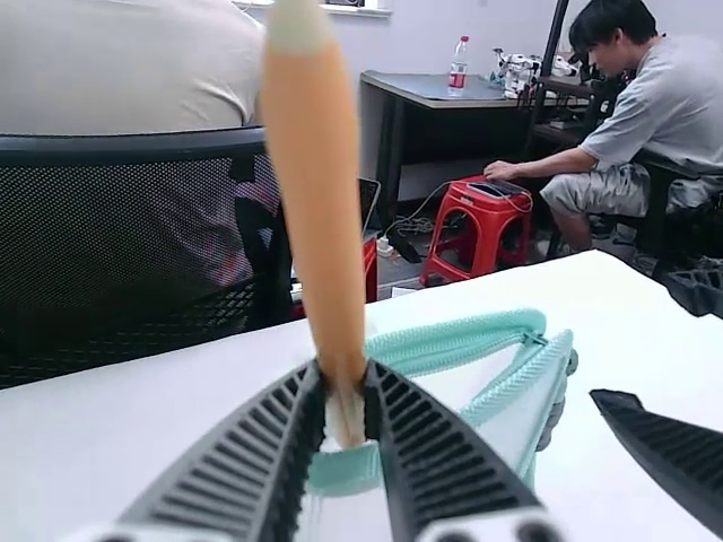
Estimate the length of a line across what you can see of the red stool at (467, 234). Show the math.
Physical span: about 44.0 cm
Opposite edges: (435, 226), (527, 251)
Apparent span = sqrt((527 - 435)^2 + (251 - 226)^2) = 95 px
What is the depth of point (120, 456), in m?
0.386
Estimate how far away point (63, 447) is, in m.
0.390
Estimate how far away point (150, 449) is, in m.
0.393
